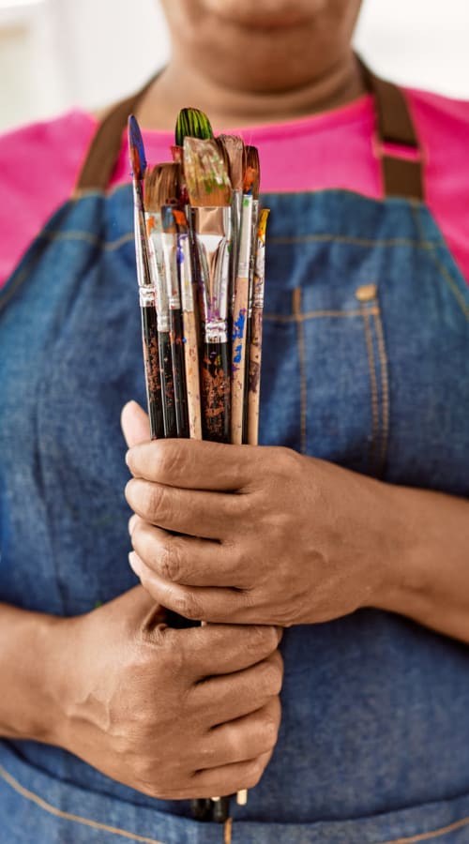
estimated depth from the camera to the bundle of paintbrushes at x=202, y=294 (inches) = 19
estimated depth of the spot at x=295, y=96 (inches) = 27
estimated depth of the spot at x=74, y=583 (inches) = 24
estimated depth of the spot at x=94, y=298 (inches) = 25
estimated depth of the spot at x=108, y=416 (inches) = 24
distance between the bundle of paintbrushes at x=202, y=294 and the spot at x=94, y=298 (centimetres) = 17
